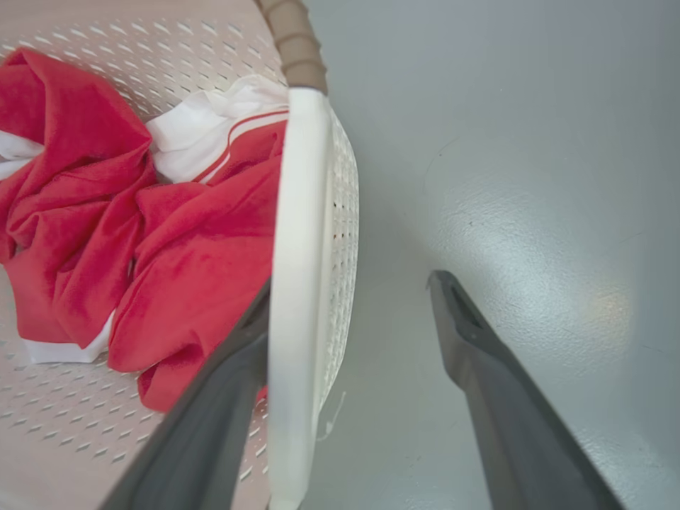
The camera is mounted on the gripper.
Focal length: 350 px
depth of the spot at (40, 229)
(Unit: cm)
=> 20 centimeters.
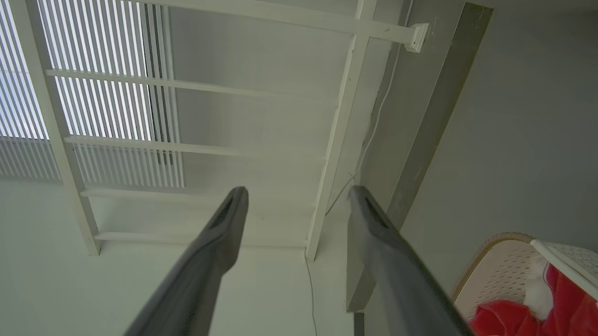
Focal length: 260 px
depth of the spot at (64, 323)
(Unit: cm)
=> 84 centimeters.
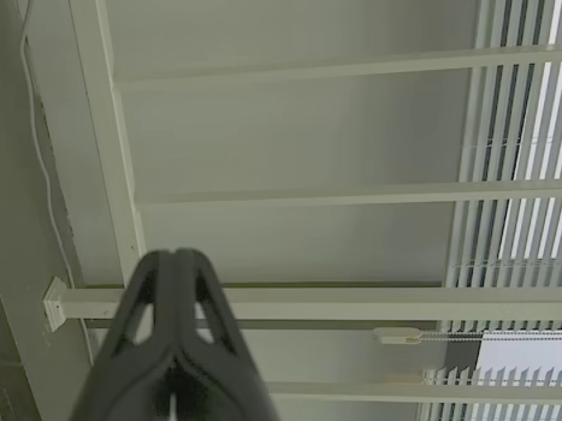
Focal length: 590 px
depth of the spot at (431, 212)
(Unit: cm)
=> 116 centimeters.
